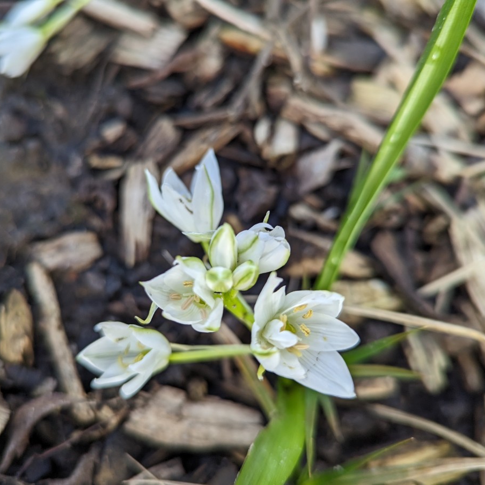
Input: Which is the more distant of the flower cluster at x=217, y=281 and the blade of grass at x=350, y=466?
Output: blade of grass
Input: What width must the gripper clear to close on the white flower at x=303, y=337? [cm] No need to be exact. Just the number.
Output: 3
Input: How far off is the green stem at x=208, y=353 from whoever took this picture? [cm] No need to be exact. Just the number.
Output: 16
